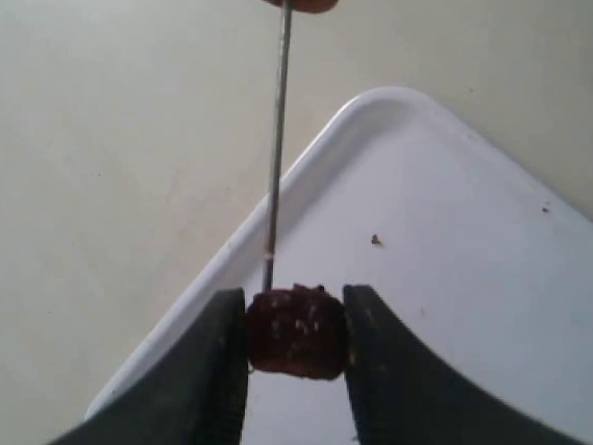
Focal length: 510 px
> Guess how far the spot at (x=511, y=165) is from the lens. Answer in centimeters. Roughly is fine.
22 centimetres
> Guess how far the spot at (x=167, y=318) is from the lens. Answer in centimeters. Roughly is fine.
27 centimetres
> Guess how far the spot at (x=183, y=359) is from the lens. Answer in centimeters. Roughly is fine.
9 centimetres
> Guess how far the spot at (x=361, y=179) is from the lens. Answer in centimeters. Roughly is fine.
25 centimetres
